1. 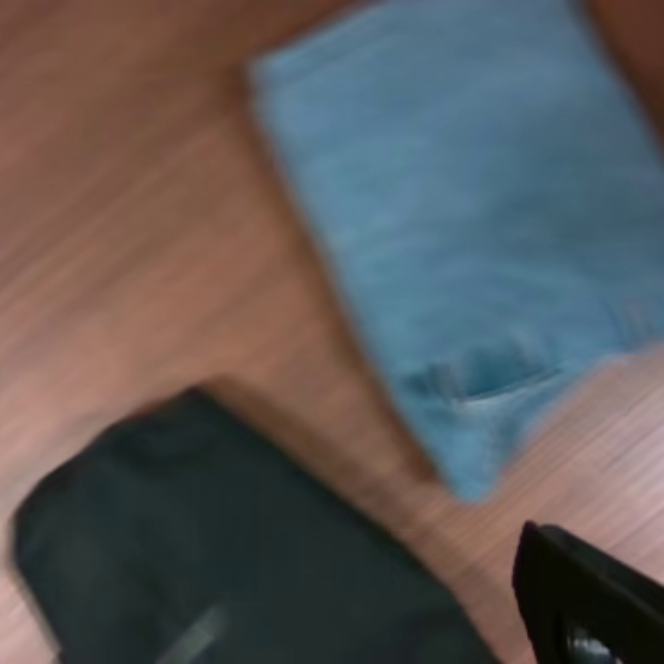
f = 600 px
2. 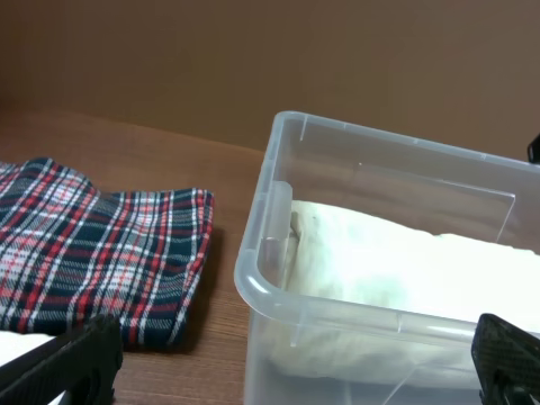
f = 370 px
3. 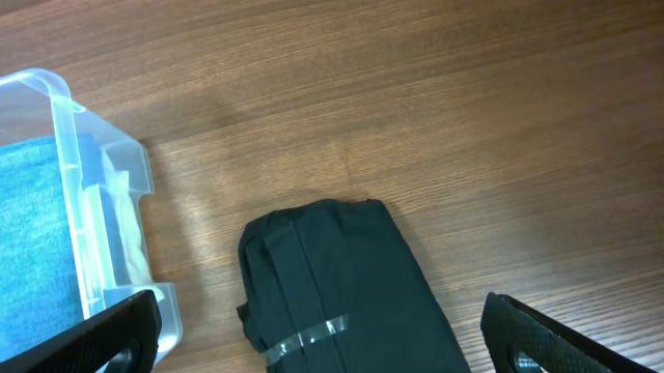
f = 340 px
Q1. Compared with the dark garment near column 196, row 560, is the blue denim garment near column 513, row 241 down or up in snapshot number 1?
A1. Up

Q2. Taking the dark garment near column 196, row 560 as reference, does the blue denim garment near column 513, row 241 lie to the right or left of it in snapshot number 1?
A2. Right

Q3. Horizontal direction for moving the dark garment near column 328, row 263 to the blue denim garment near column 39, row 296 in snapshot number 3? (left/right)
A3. Left

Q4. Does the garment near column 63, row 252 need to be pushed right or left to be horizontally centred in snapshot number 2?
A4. Right

